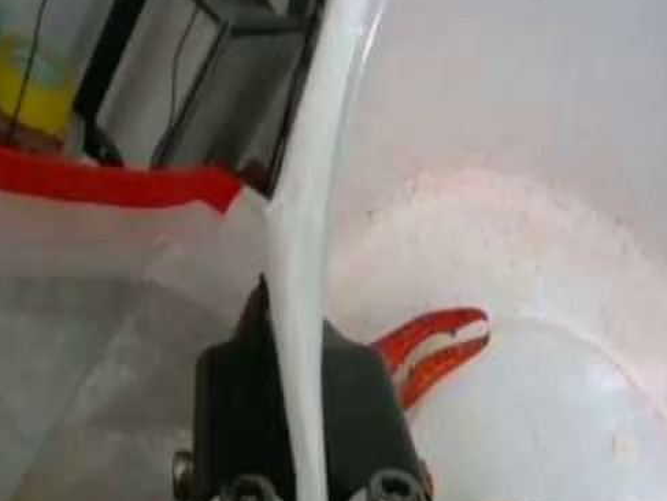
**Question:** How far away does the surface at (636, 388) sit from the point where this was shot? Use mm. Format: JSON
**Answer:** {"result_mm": 221}

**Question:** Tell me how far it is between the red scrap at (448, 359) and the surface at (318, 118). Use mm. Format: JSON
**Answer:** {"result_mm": 106}

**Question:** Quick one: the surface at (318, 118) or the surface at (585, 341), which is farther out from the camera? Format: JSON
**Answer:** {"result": "surface at (585, 341)"}

